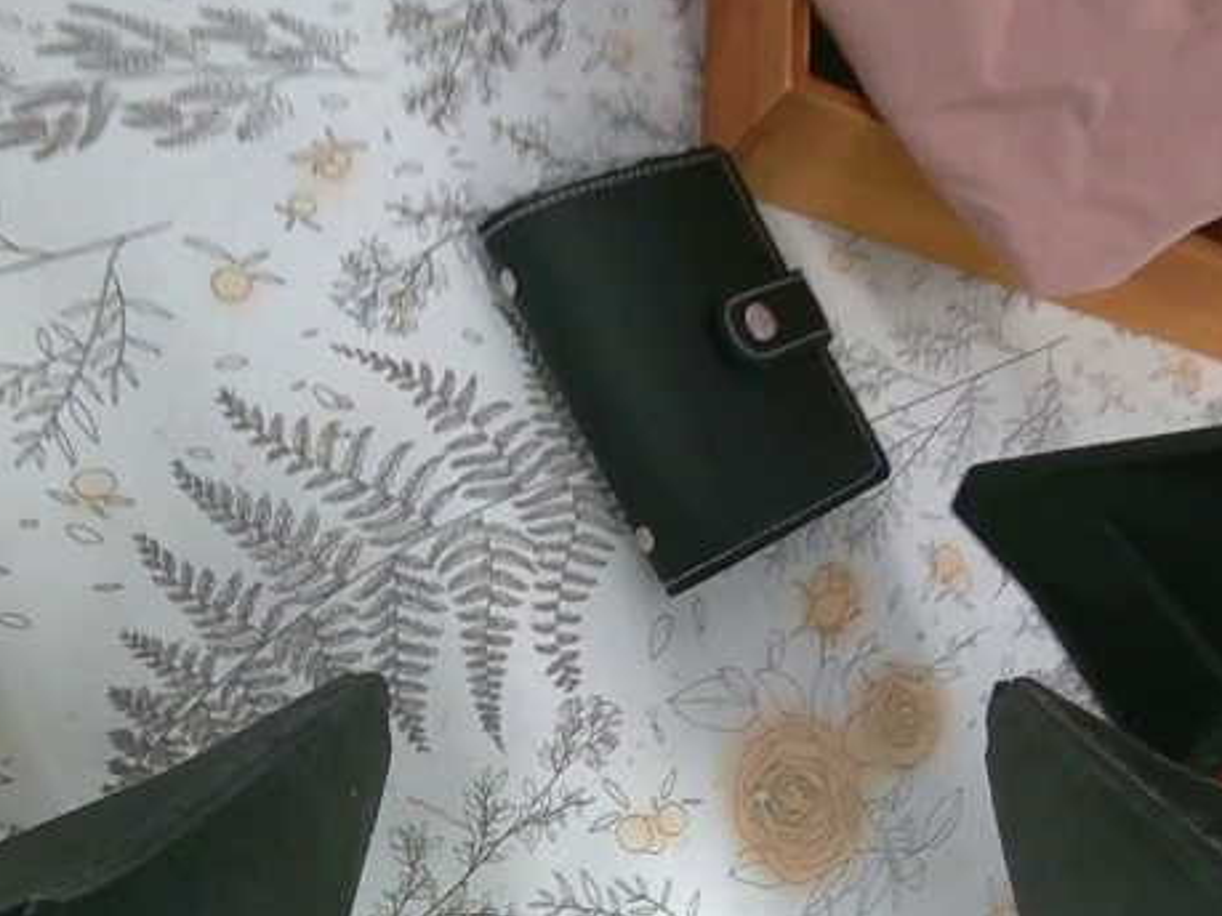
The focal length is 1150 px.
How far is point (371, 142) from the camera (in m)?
0.285
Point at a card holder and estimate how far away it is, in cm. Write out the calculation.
Location: (656, 299)
Opposite edges: (592, 178), (787, 533)
Apparent size = √((787 - 592)² + (533 - 178)²) = 405 px
Physical size ≈ 10.3 cm
Distance = focal length × physical size / apparent size = 1150 × 10.3 / 405 = 29.2 cm
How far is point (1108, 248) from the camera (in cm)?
30.1
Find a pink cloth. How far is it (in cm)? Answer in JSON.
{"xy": [1119, 54], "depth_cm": 28.1}
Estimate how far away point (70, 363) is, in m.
0.242
